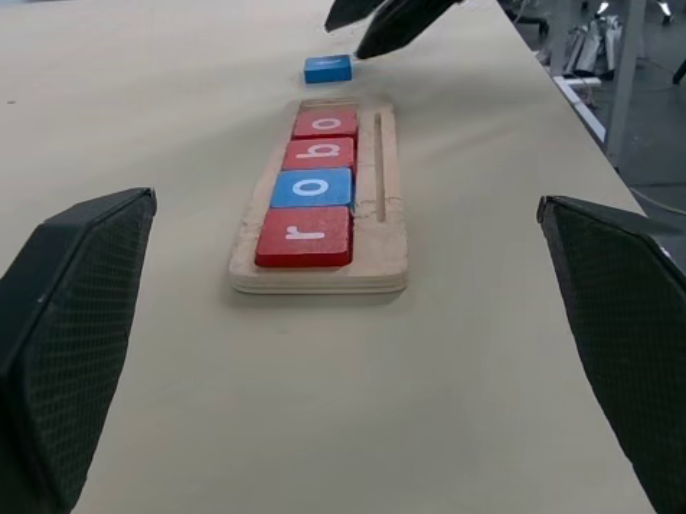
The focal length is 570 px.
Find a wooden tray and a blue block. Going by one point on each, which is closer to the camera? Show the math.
Wooden tray: pixel (379, 267), depth ~ 18.9 cm
Blue block: pixel (299, 187), depth ~ 23.0 cm
Comparison: 18.9 < 23.0
Answer: wooden tray
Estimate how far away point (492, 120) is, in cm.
29.6
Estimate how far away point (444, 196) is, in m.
0.238
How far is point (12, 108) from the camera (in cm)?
39.6
